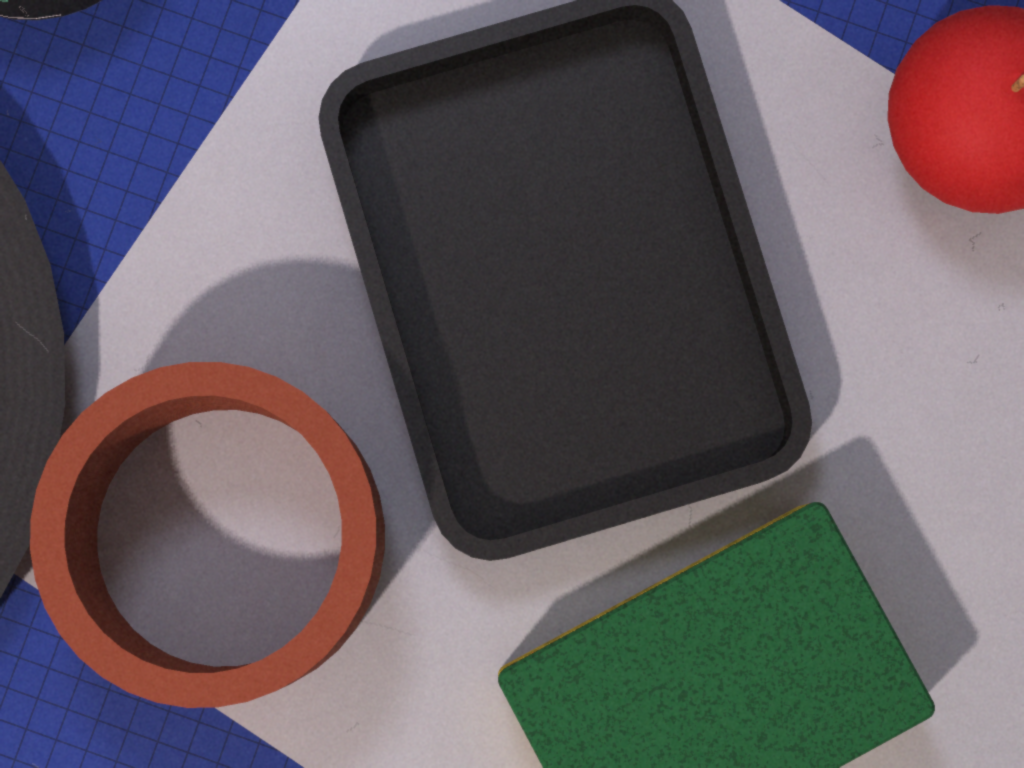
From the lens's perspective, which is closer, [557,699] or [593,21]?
[557,699]

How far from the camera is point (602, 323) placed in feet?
2.062

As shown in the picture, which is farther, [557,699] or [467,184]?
[467,184]

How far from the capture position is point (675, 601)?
1.947 ft

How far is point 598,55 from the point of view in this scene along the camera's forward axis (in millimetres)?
636

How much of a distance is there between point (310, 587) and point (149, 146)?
14.2 cm

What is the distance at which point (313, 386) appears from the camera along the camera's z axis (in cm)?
62.9

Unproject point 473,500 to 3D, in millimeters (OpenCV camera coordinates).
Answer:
(-11, 34, 623)

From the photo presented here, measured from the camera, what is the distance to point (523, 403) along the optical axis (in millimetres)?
626

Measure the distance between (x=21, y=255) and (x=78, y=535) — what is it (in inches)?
3.37

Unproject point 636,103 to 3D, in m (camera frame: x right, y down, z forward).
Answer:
(0.038, -0.085, 0.635)

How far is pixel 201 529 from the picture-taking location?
2.049 feet

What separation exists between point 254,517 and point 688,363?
5.39 inches

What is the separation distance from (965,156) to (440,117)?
6.14 inches

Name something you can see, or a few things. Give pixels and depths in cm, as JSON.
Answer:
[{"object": "tray", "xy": [563, 274], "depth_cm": 63.0}]

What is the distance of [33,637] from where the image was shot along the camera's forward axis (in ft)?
2.039

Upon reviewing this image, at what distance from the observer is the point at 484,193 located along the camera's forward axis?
632 millimetres
